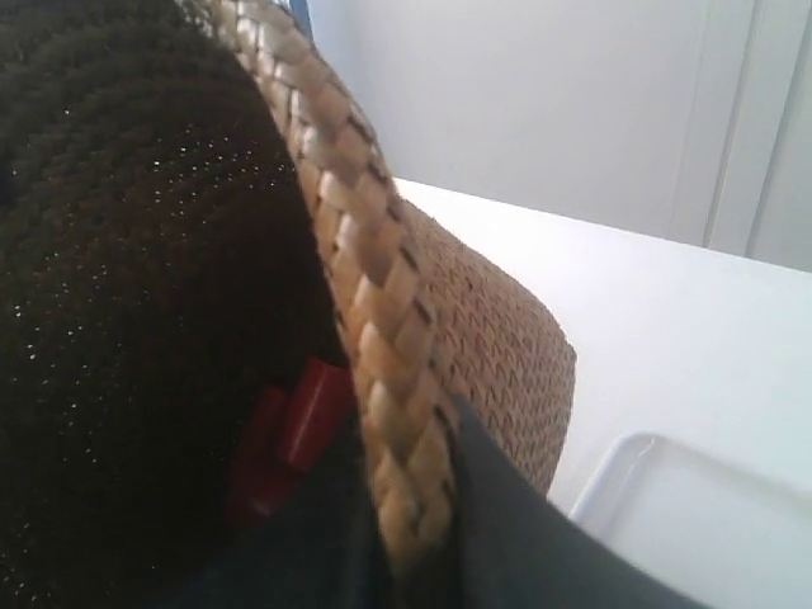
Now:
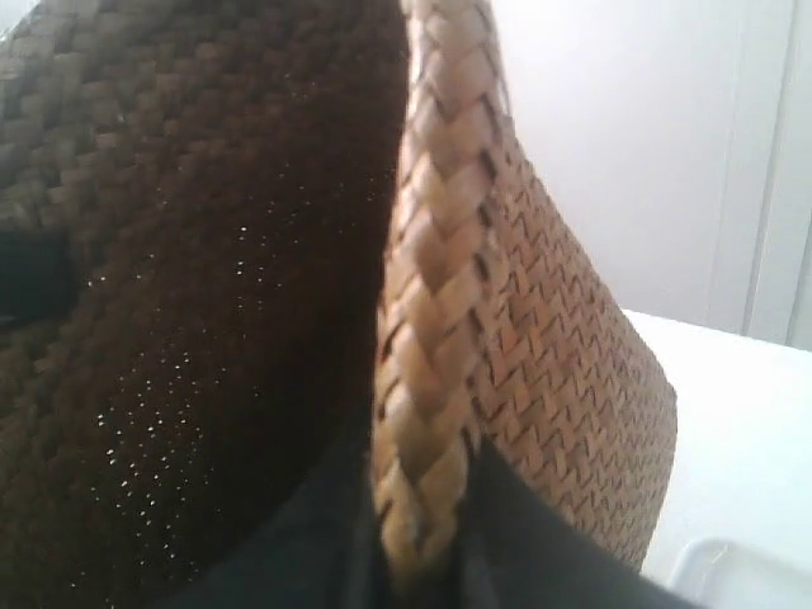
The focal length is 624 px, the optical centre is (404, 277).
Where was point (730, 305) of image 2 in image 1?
[674, 215]
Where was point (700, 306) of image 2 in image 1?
[646, 217]
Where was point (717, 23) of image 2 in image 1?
out of view
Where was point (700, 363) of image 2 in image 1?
[638, 267]
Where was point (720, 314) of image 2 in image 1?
[664, 224]
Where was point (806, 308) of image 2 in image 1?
[748, 218]
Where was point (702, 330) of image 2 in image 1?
[642, 236]
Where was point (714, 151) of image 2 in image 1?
[667, 51]
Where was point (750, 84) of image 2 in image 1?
out of view
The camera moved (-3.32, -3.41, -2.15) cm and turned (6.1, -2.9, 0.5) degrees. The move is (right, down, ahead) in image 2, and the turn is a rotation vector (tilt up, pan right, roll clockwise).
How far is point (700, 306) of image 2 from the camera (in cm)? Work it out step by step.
Same point in image 1: (646, 217)
Lens distortion: small
Without the rotation = (646, 217) rotated by (-6.1, 2.9, -0.5) degrees = (682, 281)
Shift in y = 281 - 306 = -25 px
Pixels from centre = 281 - 277 = 4 px
Depth = (focal length * move down - pixels from centre * move ahead) / shift = (624 * (-3.41) - 4 * (-2.15)) / (-25) = (-2127.84 - (-8.6)) / (-25) = -2119.24 / (-25) = 84.8 cm
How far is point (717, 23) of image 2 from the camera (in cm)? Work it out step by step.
Same point in image 1: out of view, so can't triangulate
Depth ~ 68.4 cm
